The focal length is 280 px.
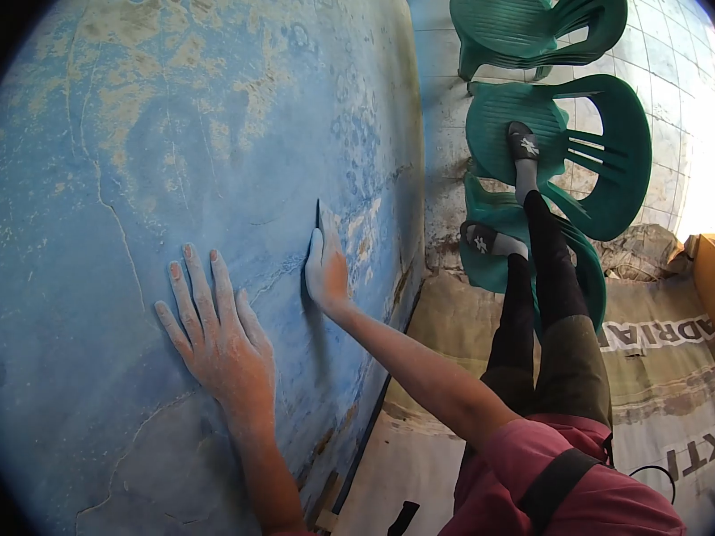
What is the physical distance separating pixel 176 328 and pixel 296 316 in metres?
0.237

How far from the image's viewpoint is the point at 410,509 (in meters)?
0.288

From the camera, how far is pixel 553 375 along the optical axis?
1.250ft

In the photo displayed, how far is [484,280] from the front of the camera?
3.473ft

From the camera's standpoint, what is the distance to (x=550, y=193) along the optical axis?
0.724 metres

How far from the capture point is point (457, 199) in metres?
1.511

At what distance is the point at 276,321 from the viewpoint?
1.266 ft

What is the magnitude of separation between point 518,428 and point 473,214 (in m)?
0.879

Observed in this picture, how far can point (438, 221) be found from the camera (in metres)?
1.630

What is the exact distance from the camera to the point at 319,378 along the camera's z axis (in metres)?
0.523

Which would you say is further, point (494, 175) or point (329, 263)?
point (494, 175)

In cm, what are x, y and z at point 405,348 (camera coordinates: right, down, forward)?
(6.1, 10.3, 33.8)

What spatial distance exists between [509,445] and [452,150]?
1515 millimetres

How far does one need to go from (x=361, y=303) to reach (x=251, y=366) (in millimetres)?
502

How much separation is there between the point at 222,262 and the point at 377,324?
216mm

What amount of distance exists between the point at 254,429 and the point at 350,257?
447 mm

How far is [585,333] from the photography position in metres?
0.362

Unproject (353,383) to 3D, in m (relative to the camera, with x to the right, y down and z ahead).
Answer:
(-0.013, 0.317, 0.712)

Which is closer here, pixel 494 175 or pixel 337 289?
pixel 337 289

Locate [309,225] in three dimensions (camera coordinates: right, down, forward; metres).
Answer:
(-0.079, -0.070, 0.444)
